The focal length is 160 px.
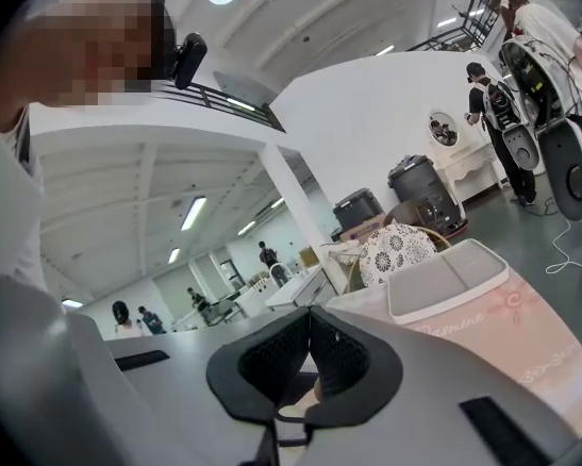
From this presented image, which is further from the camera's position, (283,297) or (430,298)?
(283,297)

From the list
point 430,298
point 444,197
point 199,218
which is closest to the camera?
point 430,298

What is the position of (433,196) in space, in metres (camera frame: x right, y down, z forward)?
(1.612, -0.417, 1.402)

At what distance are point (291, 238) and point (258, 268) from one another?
64.13 inches

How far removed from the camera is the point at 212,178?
8.824 ft

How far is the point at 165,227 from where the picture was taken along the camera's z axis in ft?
10.20

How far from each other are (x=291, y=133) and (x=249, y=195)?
208.7 centimetres

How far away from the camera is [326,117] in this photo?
2465 mm

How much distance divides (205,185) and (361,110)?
304.6cm

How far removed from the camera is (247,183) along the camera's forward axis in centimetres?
333.6

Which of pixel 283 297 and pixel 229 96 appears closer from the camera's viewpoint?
pixel 283 297

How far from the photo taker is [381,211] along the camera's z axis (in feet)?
6.49

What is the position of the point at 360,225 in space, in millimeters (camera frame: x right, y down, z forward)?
(842, -96, 1847)

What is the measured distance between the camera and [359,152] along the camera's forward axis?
2368 millimetres

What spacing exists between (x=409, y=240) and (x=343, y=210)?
1430mm

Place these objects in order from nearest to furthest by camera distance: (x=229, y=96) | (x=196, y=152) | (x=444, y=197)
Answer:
(x=444, y=197) < (x=196, y=152) < (x=229, y=96)

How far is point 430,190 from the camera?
1407 mm

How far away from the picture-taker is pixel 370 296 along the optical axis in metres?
0.50

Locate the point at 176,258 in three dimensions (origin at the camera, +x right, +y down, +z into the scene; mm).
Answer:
(-3795, 827, 4756)

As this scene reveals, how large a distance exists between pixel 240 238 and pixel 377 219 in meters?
5.00

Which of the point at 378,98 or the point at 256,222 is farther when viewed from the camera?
the point at 256,222

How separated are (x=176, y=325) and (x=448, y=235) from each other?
262.05 inches

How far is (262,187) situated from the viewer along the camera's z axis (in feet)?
14.45
